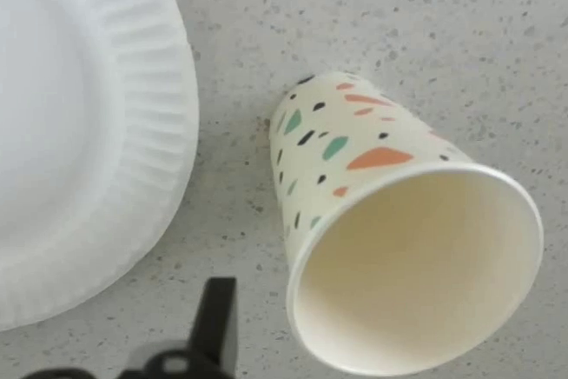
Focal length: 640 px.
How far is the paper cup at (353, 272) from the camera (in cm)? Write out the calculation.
Physical size ≈ 7.9 cm
Endpoints: (305, 345), (443, 139)
Size in the image = √((443 - 305)² + (345 - 139)²) = 248 px
Depth = focal length × physical size / size in the image = 640 × 7.9 / 248 = 20.4 cm
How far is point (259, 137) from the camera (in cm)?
27.8
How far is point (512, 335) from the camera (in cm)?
40.0
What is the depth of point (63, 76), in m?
0.238
